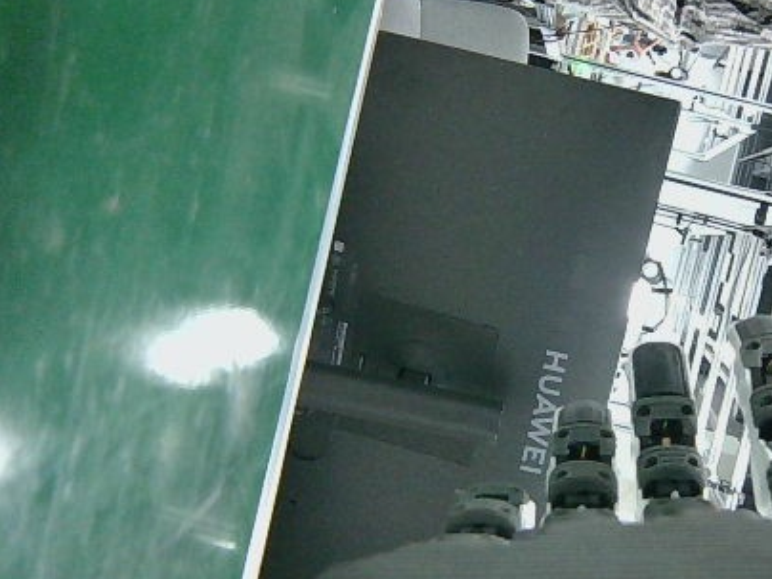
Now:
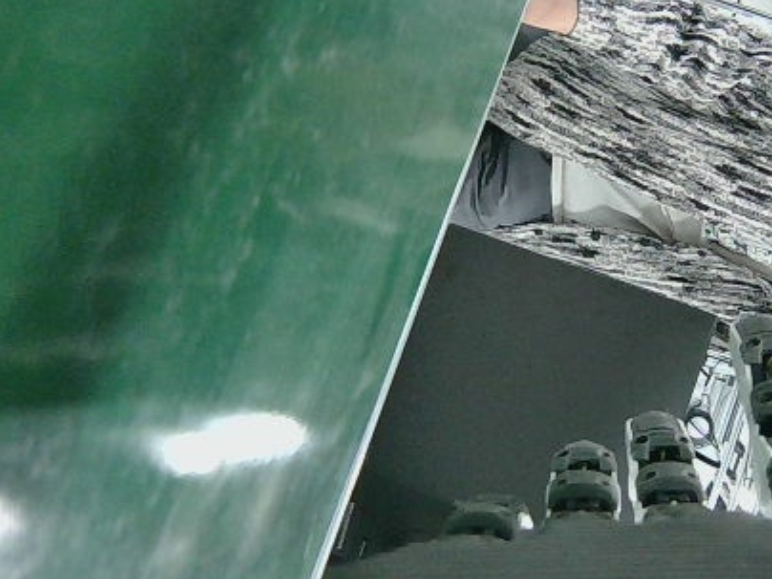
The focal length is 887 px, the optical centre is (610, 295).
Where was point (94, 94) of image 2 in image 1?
out of view
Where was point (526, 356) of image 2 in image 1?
[497, 162]
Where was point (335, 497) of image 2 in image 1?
[325, 198]
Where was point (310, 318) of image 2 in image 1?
out of view
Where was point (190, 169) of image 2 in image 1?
out of view
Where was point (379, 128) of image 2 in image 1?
out of view
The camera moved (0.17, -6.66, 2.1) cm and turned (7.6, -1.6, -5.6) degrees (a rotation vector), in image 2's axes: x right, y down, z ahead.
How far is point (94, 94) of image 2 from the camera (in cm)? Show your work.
Match in image 1: out of view, so can't triangulate
Depth by eye ≈ 10.8 cm
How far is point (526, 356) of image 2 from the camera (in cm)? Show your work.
Match in image 1: (497, 162)
Lens distortion: small
Without the rotation = (497, 162) rotated by (-7.6, 1.6, 5.6) degrees = (531, 272)
Parallax in y = 272 - 356 = -84 px
Pixels from centre = 272 - 295 = -23 px
Depth = (focal length · move down - pixels from centre · move ahead) / parallax = (887 · (-6.66) - (-23) · 2.1) / (-84) = (-5907.42 - (-48.3)) / (-84) = -5859.12 / (-84) = 69.8 cm
